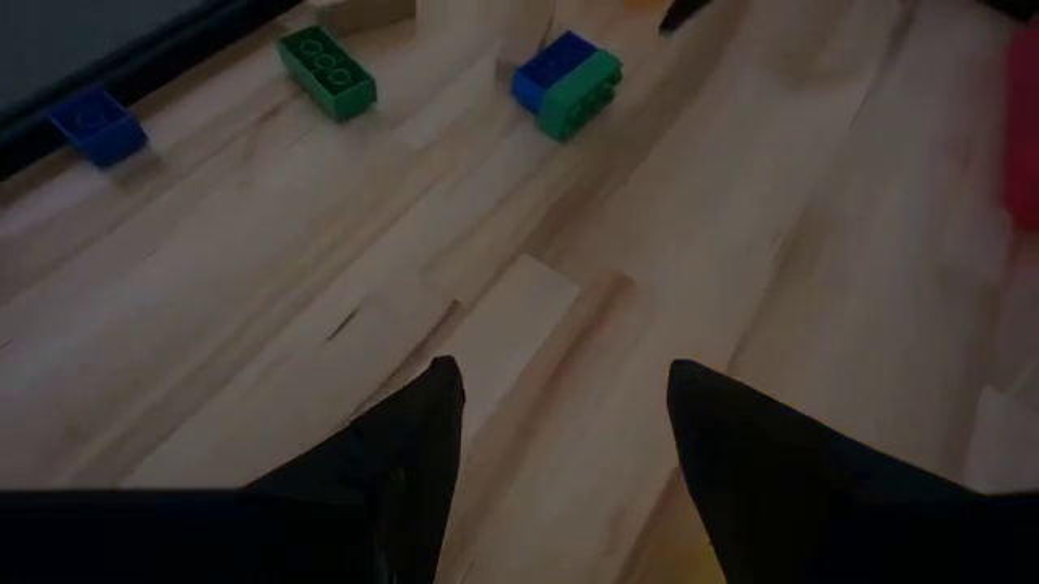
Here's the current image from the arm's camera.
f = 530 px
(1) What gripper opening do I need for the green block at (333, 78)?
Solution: approx. 1.4 in
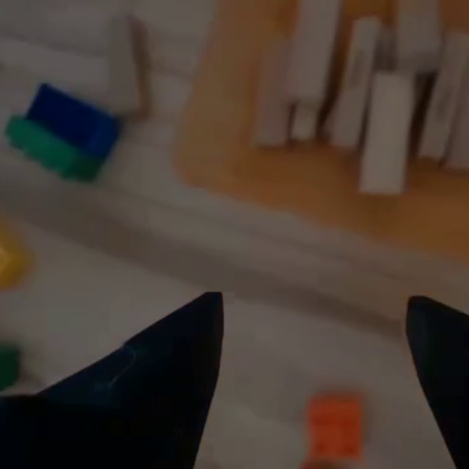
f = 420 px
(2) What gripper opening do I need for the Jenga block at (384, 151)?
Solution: approx. 0.9 in
